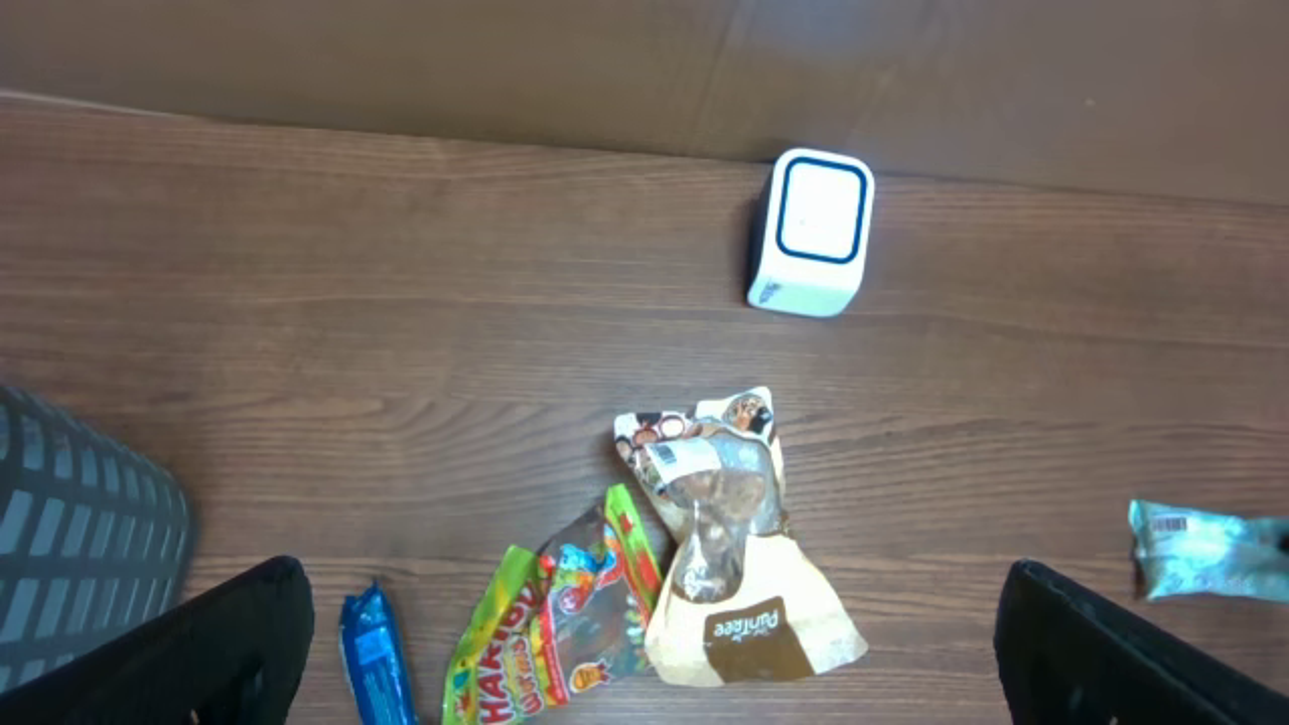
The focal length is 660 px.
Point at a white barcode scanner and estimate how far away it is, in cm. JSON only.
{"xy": [808, 250], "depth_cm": 54.9}
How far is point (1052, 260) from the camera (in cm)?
66.5
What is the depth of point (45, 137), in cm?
55.3
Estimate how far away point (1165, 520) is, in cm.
57.5
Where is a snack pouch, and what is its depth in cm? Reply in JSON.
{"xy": [552, 641], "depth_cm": 44.2}
